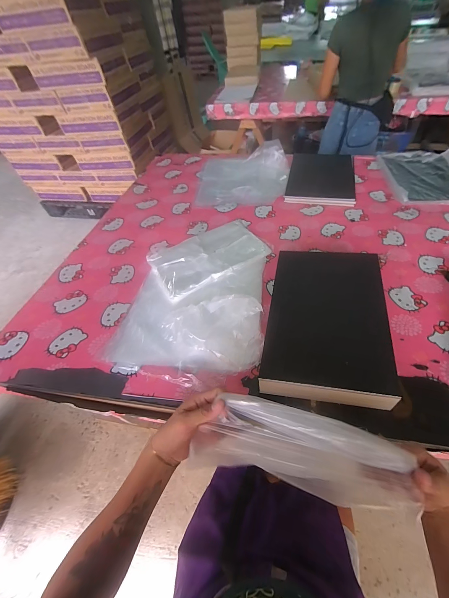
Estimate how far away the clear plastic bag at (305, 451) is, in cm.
31.3
